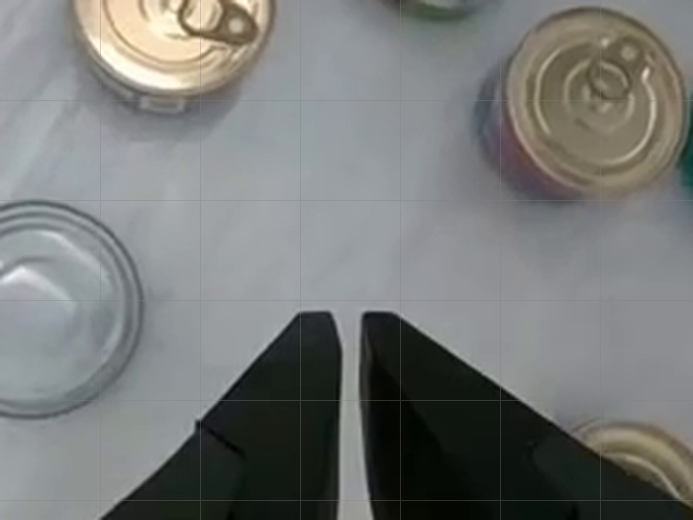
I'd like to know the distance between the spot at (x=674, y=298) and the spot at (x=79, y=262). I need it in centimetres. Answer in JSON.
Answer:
{"result_cm": 28.5}
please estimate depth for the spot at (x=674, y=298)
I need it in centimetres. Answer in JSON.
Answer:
{"result_cm": 45.8}
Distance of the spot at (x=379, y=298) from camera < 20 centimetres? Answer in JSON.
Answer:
{"result": false}
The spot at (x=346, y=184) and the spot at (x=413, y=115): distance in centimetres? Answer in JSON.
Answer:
{"result_cm": 4.8}
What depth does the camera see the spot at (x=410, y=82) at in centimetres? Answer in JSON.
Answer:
{"result_cm": 43.3}
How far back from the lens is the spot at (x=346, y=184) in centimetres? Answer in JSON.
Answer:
{"result_cm": 41.9}
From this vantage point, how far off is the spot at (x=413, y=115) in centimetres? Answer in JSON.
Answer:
{"result_cm": 43.1}
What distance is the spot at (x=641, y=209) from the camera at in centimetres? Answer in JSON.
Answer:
{"result_cm": 45.8}
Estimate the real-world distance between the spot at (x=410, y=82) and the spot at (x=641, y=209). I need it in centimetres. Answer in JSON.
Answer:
{"result_cm": 13.1}
